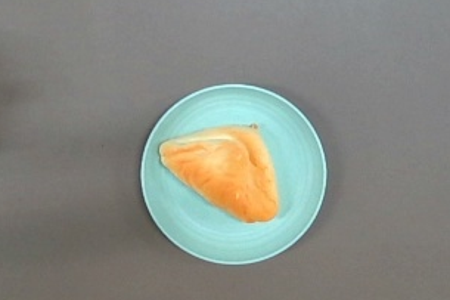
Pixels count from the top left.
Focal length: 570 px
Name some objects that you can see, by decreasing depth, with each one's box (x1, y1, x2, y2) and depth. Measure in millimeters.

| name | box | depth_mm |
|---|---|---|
| light green plate | [140, 84, 326, 265] | 639 |
| orange pastry | [159, 124, 279, 223] | 590 |

